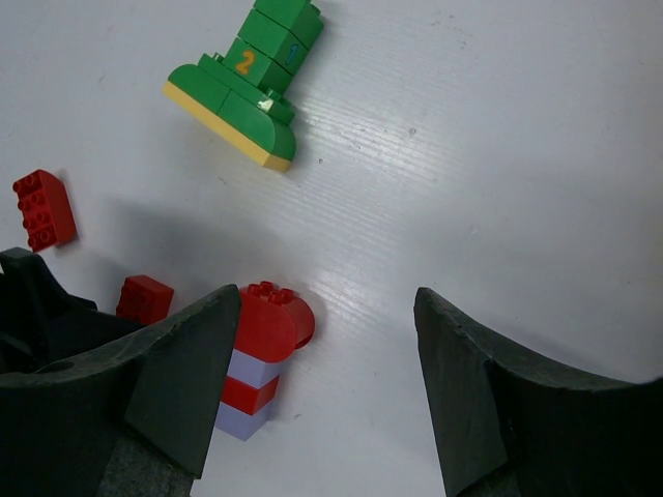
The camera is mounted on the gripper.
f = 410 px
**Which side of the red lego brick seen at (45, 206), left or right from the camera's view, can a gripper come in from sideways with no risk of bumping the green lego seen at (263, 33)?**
left

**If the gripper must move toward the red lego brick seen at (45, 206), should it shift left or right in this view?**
left

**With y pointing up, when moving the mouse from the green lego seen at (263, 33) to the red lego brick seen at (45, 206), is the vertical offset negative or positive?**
negative

